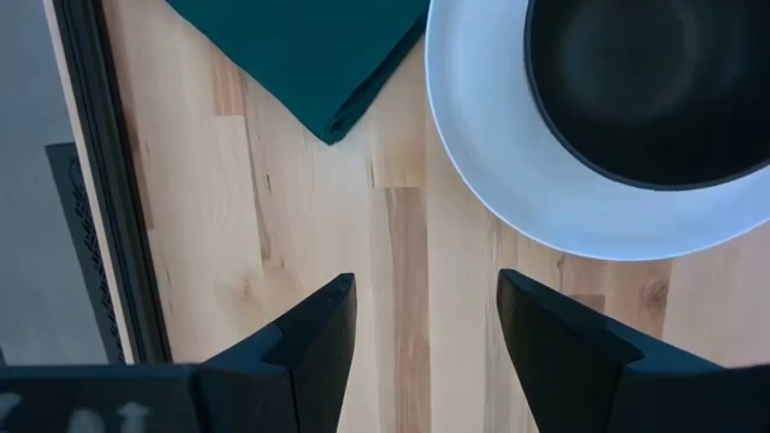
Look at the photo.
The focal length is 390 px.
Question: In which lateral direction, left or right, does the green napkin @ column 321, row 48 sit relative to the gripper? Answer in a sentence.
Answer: Measured against the claw, the green napkin @ column 321, row 48 lies left.

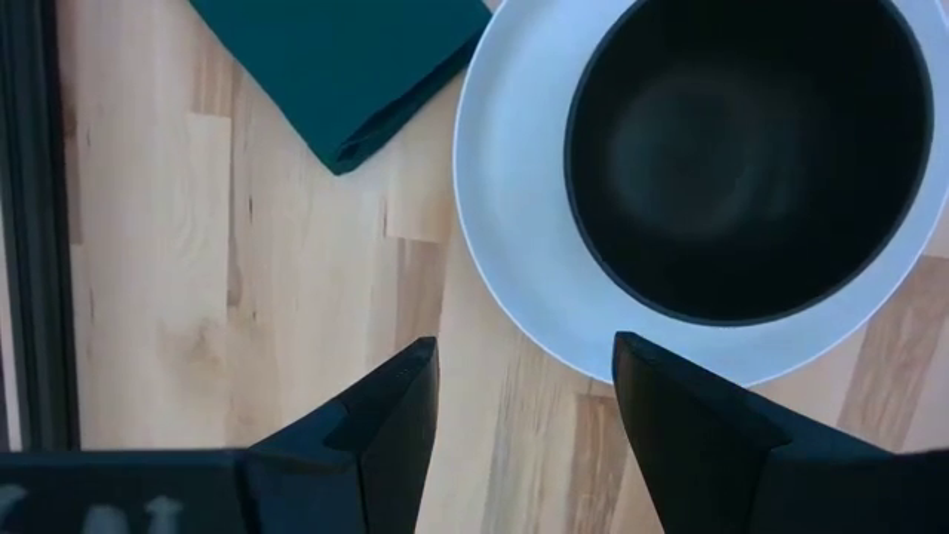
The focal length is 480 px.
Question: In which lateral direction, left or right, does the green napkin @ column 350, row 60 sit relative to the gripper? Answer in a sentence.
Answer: Measured against the claw, the green napkin @ column 350, row 60 lies left.

